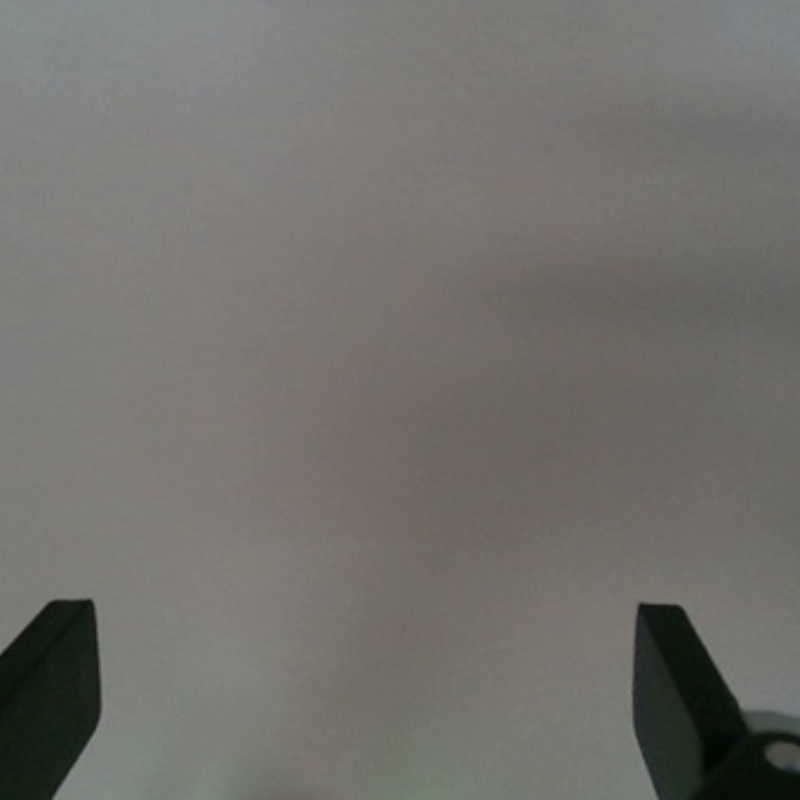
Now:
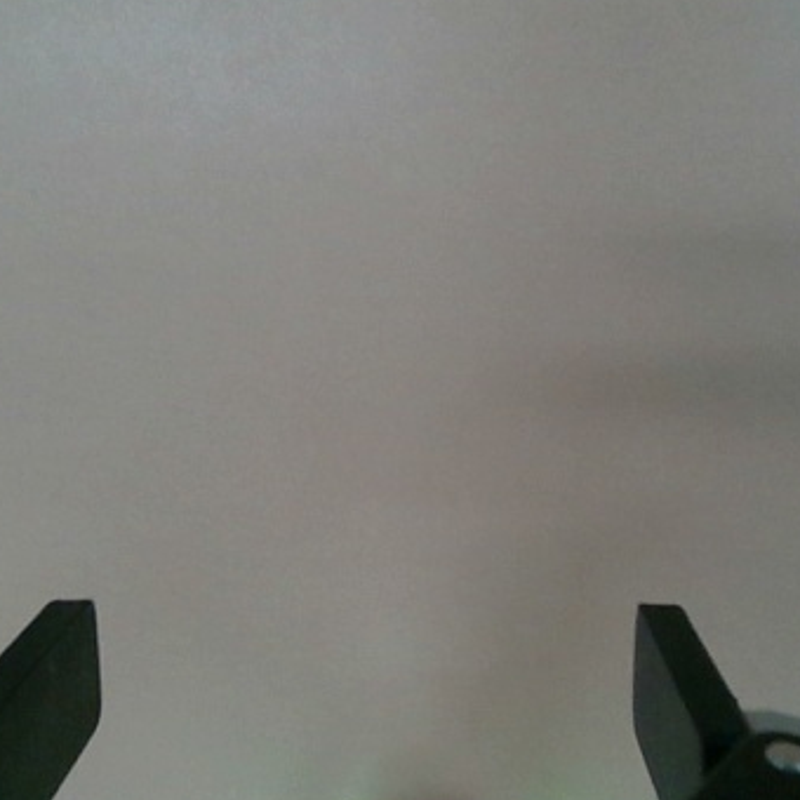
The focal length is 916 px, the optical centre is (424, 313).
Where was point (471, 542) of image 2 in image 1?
[324, 557]
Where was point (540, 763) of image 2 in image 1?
[394, 766]
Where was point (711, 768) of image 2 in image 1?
on the gripper
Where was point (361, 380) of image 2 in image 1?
[205, 393]
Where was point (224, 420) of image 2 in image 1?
[58, 433]
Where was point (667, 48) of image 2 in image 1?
[531, 52]
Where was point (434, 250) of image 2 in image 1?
[281, 260]
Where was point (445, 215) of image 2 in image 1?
[293, 223]
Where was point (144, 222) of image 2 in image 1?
out of view
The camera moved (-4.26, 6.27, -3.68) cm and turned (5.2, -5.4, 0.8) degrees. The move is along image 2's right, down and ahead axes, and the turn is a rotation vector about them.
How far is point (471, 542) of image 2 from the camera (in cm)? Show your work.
In image 1: (324, 557)
Lens distortion: small
With the camera's turn undone = (324, 557) rotated by (-5.2, 5.4, -0.8) degrees = (413, 648)
Parallax in y = 648 - 542 = 106 px
Pixels from centre = 648 - 313 = 335 px
Depth = (focal length × move down - pixels from centre × move ahead) / parallax = (916 × 6.27 - 335 × (-3.68)) / 106 = (5743.32 - (-1232.8)) / 106 = 6976.12 / 106 = 65.8 cm
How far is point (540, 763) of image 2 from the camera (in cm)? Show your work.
In image 1: (394, 766)
Lens distortion: small
With the camera's turn undone = (394, 766) rotated by (-5.2, 5.4, -0.8) degrees = (488, 875)
Parallax in y = 875 - 763 = 112 px
Pixels from centre = 875 - 313 = 562 px
Depth = (focal length × move down - pixels from centre × move ahead) / parallax = (916 × 6.27 - 562 × (-3.68)) / 112 = (5743.32 - (-2068.16)) / 112 = 7811.48 / 112 = 69.7 cm
